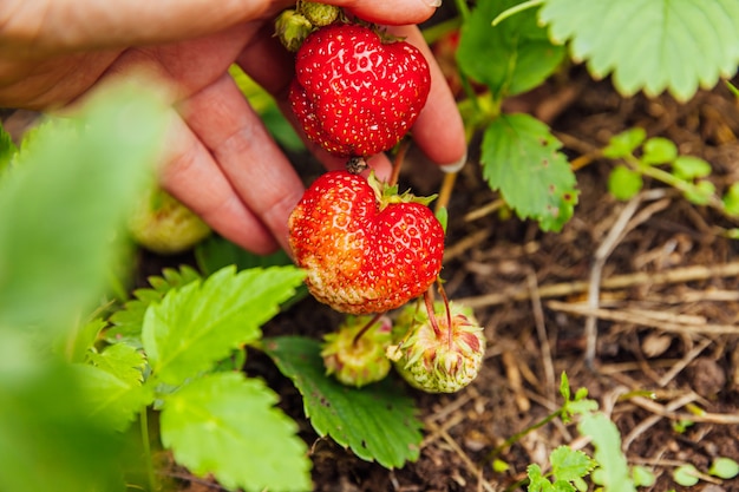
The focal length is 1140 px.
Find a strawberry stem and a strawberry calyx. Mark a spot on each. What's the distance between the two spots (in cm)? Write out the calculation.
Strawberry stem: at (448, 313), depth ≈ 30.5 cm
Strawberry calyx: at (393, 194), depth ≈ 30.9 cm
Gap across the image ≈ 3.5 cm
Depth gap = 30.9 − 30.5 = 0.4 cm
Distance = √(gap across the image² + depth gap²) = √(3.5² + 0.4²) = 3.5 cm
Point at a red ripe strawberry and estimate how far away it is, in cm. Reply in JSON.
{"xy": [364, 244], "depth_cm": 29.4}
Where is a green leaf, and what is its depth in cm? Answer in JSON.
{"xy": [213, 319], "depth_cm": 25.0}
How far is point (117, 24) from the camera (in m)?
0.286
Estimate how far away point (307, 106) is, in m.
0.310
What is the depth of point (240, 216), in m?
0.354
